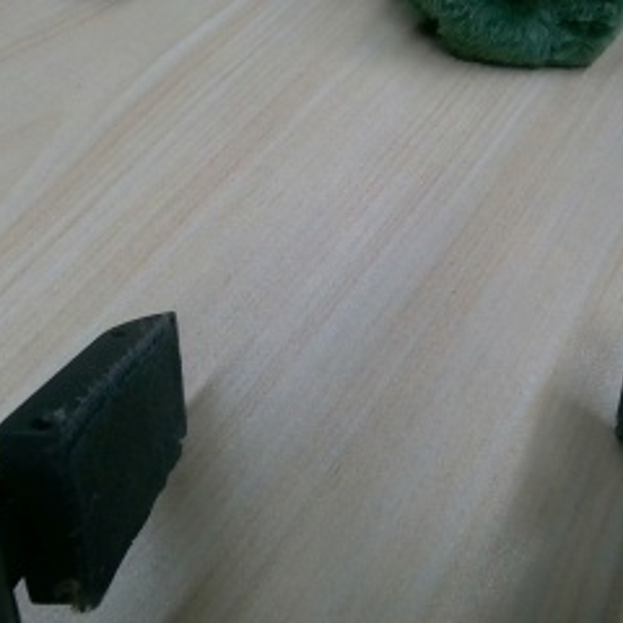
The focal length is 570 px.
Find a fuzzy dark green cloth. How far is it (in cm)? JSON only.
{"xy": [520, 32], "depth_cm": 14.1}
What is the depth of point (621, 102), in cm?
14.4
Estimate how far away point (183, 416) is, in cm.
9.5
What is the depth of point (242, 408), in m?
0.11
